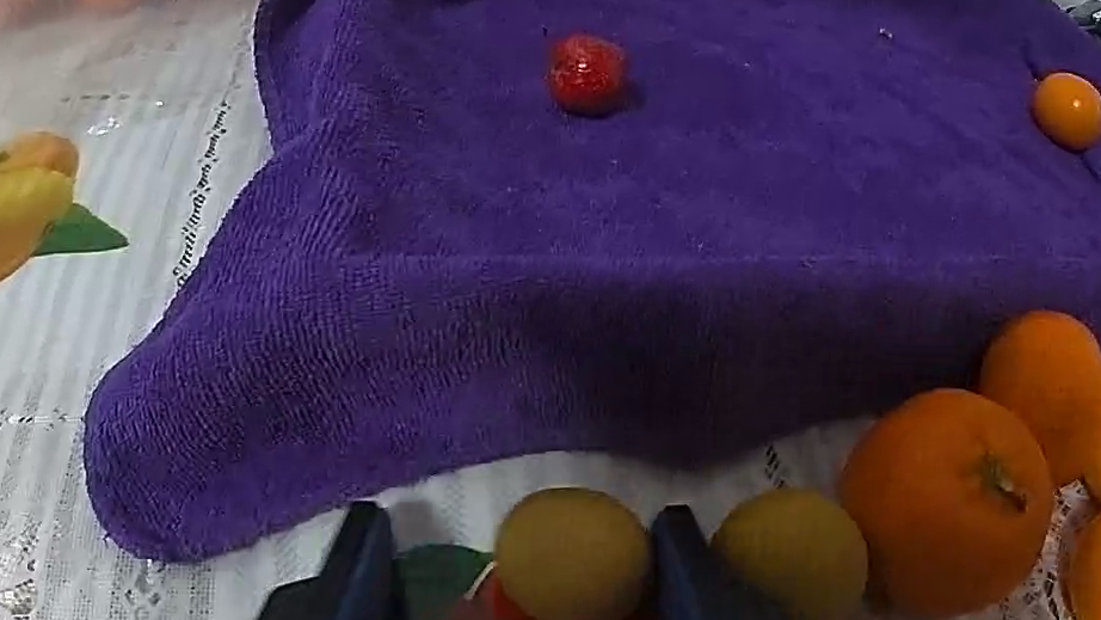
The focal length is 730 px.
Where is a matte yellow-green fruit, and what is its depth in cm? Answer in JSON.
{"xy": [574, 560], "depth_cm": 10.6}
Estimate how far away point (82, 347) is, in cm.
14.4
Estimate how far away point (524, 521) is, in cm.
11.2
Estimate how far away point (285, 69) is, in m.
0.187
